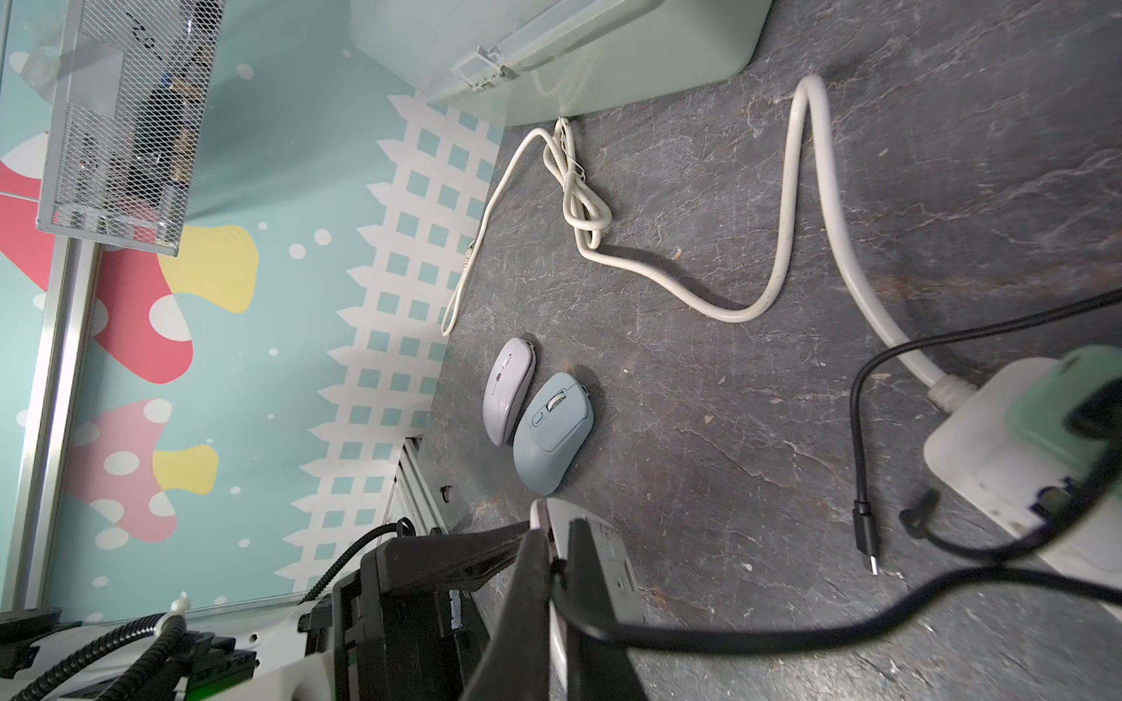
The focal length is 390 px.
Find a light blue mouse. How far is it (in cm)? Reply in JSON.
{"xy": [555, 427], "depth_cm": 32.2}
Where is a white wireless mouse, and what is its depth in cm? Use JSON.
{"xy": [508, 381], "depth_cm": 40.7}
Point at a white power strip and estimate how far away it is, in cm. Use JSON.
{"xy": [995, 468], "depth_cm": 12.9}
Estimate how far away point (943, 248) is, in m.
0.173
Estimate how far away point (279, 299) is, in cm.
55.0
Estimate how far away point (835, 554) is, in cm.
18.4
